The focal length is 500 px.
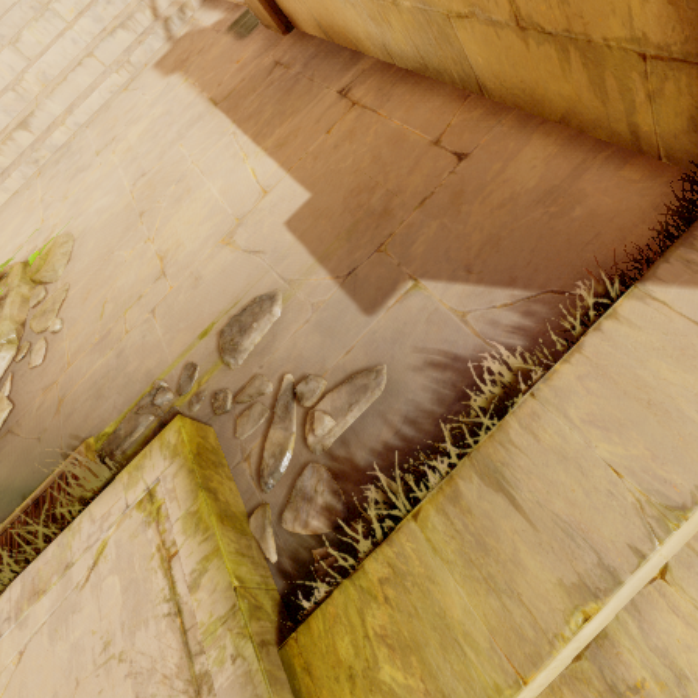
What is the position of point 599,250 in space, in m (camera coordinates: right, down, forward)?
(0.86, -0.34, 1.61)

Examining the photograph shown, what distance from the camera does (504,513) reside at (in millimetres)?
1356

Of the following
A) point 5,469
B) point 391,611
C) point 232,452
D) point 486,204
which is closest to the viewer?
point 391,611

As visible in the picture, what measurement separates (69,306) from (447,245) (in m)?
2.99

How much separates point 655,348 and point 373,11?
2.25m

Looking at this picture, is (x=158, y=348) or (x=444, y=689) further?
(x=158, y=348)

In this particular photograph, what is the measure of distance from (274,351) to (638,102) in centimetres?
173

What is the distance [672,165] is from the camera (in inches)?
61.9

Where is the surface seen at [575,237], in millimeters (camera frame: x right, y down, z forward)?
(813, -402, 1678)

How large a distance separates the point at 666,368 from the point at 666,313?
6.3 inches

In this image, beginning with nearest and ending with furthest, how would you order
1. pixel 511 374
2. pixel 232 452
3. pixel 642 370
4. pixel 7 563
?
pixel 642 370, pixel 511 374, pixel 232 452, pixel 7 563

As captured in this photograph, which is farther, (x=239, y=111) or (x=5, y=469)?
(x=239, y=111)

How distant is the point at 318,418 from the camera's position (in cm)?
192

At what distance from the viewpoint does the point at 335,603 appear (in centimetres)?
154

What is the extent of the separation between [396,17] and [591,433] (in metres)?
2.17

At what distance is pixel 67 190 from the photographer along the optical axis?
5.04 meters

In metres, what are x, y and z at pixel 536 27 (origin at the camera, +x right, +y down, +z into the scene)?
(0.65, -1.11, 1.54)

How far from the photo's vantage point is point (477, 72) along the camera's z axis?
211cm

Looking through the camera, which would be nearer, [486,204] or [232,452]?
[486,204]

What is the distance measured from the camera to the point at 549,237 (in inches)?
68.5

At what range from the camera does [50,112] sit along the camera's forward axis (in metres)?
6.11

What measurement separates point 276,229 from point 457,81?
1.23 m

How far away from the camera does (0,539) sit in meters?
2.84
